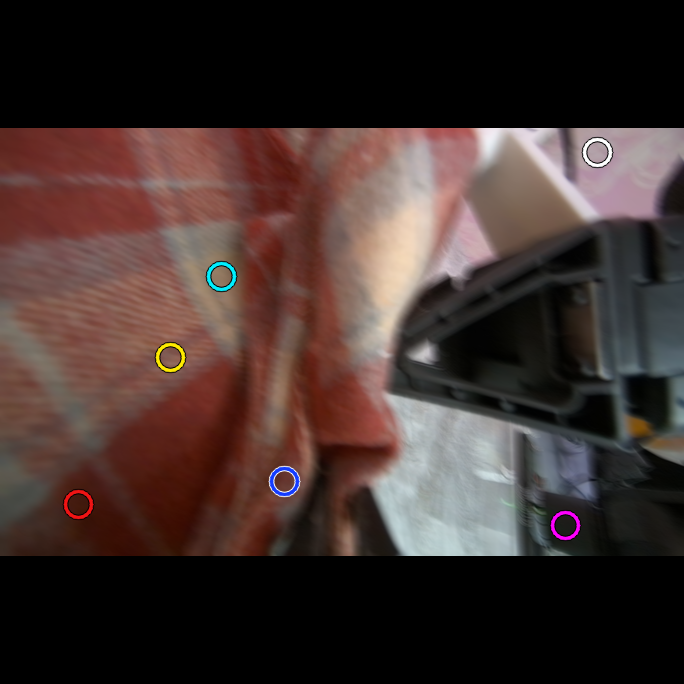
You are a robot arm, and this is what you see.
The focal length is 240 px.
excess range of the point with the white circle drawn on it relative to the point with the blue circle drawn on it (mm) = 217
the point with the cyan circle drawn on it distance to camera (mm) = 96
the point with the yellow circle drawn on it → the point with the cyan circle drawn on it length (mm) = 34
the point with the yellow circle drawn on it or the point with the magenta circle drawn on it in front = point with the yellow circle drawn on it
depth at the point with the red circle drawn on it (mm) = 65
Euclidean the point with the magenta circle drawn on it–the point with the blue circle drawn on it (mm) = 420
